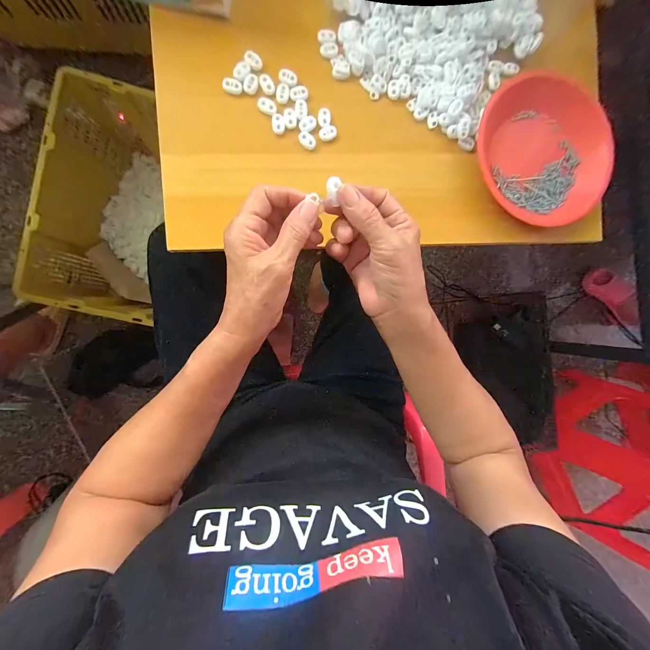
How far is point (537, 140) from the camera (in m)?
0.356
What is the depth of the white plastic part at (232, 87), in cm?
33.1
